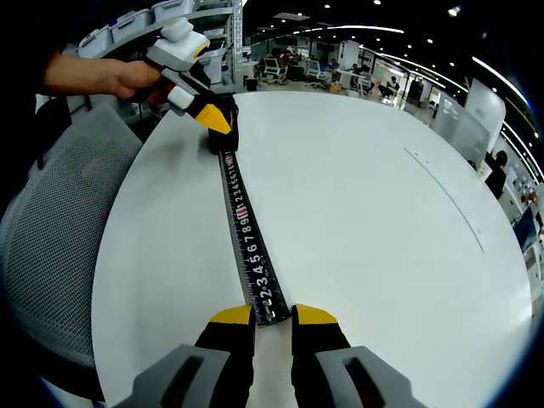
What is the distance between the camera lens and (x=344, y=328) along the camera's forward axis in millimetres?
118

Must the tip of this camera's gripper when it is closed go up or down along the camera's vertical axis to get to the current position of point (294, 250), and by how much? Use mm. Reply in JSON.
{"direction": "up", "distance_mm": 31}

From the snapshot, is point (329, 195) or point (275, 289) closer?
point (275, 289)

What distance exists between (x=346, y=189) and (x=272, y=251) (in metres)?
0.129

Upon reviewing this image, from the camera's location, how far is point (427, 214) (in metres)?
0.198

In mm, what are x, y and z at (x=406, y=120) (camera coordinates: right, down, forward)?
(572, -417, 535)

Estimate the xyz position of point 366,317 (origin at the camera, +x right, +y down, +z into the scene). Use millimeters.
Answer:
(80, 87, 122)

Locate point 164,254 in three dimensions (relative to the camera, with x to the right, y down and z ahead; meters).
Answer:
(-0.109, 0.037, 0.152)

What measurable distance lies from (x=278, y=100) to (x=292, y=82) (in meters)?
4.570

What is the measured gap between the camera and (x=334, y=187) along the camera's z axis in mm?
218

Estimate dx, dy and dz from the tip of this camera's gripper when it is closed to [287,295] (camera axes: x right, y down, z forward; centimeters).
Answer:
(0.7, 0.2, 1.1)

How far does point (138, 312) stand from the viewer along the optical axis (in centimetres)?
11.3

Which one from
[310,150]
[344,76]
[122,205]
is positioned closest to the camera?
[122,205]

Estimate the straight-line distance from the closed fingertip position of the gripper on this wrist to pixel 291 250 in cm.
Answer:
5.0

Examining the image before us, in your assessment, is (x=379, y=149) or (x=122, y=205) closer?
(x=122, y=205)

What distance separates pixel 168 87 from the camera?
0.156m

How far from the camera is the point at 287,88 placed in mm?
3302

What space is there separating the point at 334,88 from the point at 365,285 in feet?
15.831

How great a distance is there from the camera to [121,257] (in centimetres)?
14.4

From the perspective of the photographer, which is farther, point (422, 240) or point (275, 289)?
point (422, 240)

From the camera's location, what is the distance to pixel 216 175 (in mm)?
225

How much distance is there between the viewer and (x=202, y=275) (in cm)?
14.3

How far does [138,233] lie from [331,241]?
214 millimetres

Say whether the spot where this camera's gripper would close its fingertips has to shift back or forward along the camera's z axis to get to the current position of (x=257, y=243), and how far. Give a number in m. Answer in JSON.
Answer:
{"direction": "forward", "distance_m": 0.024}

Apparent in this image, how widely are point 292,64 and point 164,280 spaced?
17.109ft

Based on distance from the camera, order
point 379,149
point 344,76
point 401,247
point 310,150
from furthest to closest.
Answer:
point 344,76, point 379,149, point 310,150, point 401,247
